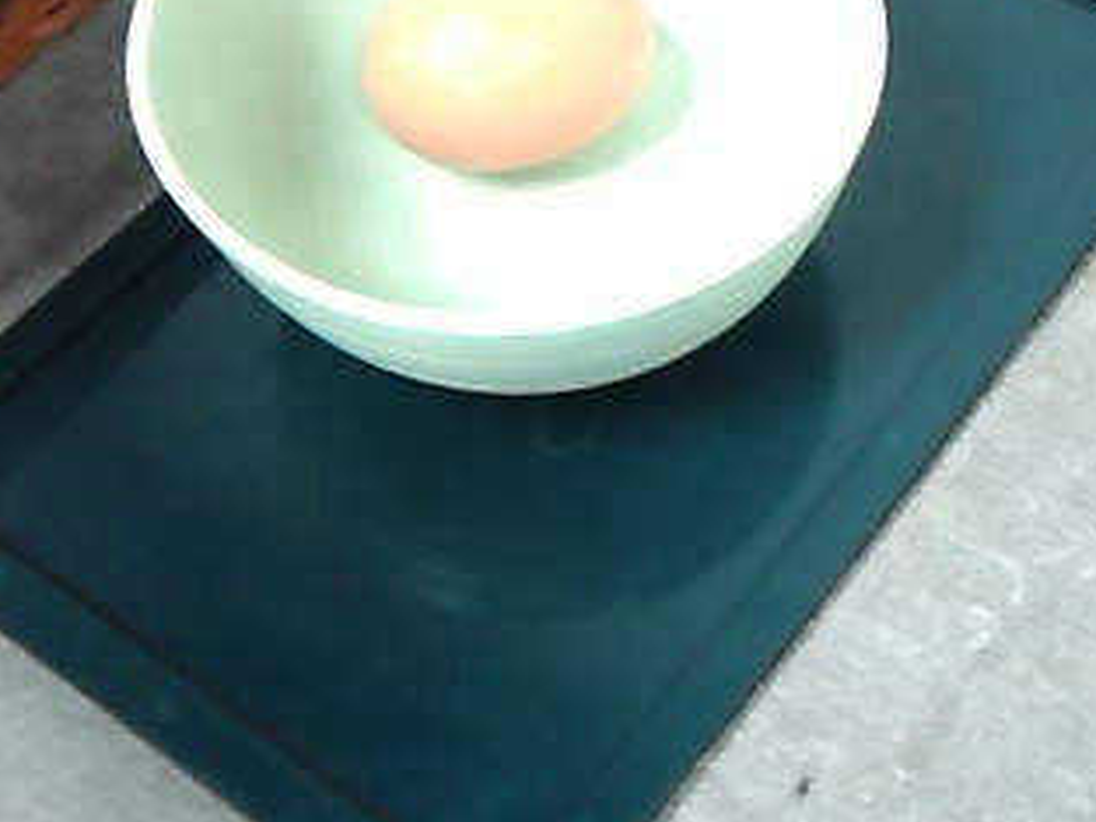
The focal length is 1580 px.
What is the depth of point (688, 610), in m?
0.297
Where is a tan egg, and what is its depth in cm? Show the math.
Pixel: (509, 61)
Endpoints: (362, 59), (656, 59)
Size in the image = 656 − 362 = 294 px
True size ≈ 5.9 cm
Depth = focal length × true size ÷ size in the image = 1580 × 5.9 ÷ 294 = 31.7 cm
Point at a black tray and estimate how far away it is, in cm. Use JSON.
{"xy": [484, 589], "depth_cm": 29.8}
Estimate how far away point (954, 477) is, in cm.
31.6
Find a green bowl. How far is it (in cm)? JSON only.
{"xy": [726, 68], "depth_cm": 32.4}
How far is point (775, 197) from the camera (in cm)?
30.3
